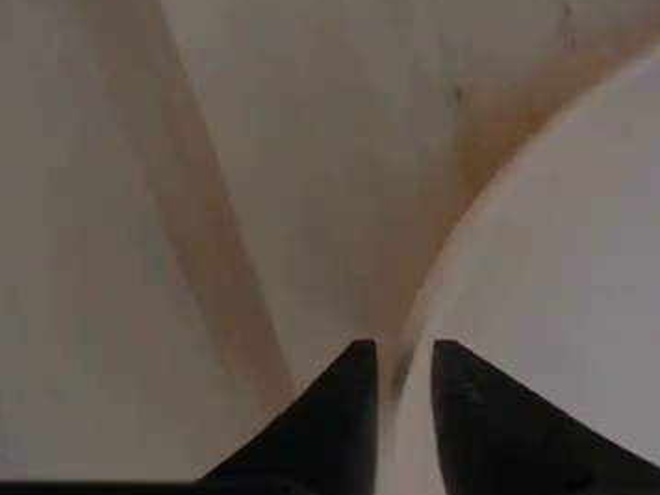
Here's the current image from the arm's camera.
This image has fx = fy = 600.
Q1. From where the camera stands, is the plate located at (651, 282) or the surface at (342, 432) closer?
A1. surface at (342, 432)

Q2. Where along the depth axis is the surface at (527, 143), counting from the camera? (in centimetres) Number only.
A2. 13.4

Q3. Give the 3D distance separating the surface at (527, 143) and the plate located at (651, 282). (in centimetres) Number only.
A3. 4.6

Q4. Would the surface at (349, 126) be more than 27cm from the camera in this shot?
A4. no

